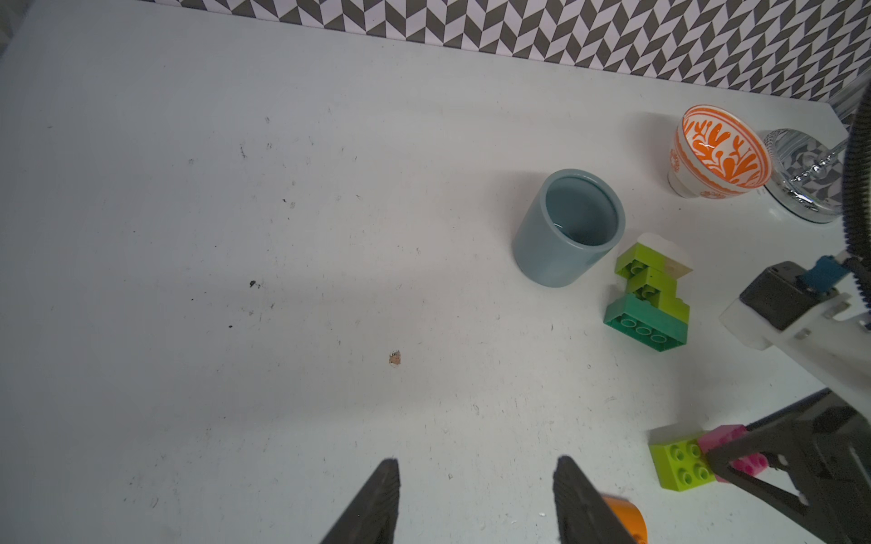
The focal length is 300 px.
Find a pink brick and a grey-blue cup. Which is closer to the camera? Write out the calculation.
Pink brick: at (751, 465), depth ≈ 22.0 cm
Grey-blue cup: at (573, 225), depth ≈ 30.0 cm
Comparison: 22.0 < 30.0
Answer: pink brick
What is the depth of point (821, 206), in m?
0.416
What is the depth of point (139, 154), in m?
0.271
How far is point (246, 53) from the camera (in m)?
0.339
